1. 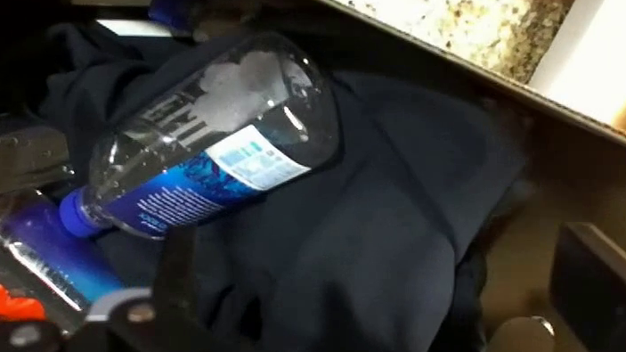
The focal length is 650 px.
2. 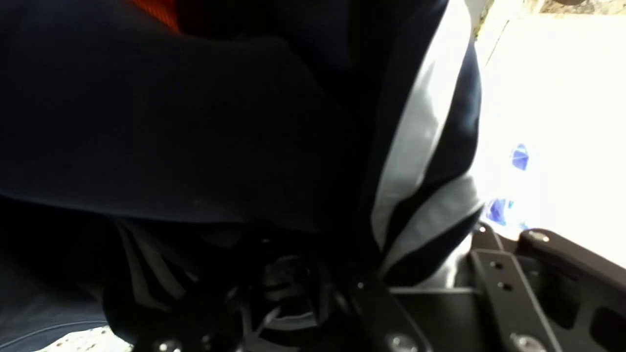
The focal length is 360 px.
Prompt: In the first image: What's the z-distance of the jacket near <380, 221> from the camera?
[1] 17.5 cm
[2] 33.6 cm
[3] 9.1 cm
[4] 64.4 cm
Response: 2

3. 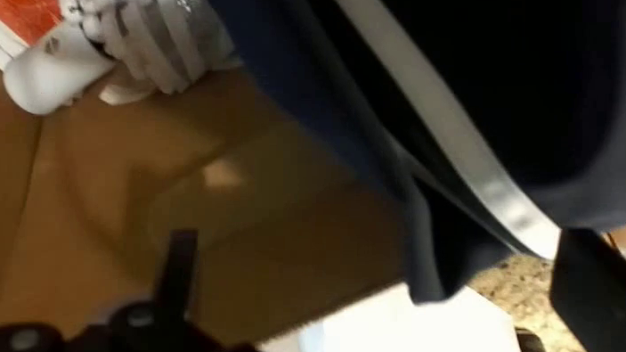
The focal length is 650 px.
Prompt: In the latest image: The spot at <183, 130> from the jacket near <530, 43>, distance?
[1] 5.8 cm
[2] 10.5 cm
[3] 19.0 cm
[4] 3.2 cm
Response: 3

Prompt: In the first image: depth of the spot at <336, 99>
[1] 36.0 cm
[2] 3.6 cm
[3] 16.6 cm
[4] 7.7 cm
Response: 1

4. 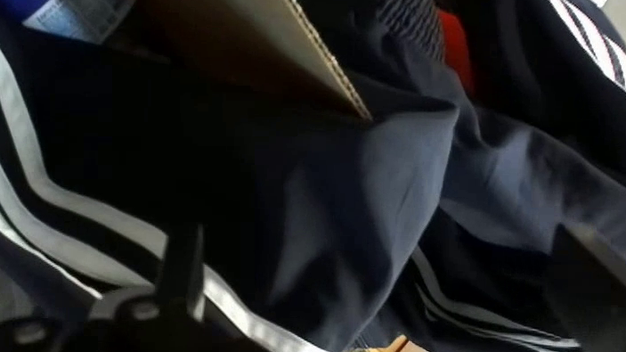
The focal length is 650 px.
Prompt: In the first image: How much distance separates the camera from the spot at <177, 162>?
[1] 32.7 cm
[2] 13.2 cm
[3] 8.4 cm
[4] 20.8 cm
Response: 1

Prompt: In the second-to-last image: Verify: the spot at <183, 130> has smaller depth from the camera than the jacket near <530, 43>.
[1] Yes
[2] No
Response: 2

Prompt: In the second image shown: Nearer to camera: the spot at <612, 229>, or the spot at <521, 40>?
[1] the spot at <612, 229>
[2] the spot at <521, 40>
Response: 1

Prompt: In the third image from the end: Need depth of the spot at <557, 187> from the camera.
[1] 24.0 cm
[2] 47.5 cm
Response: 2

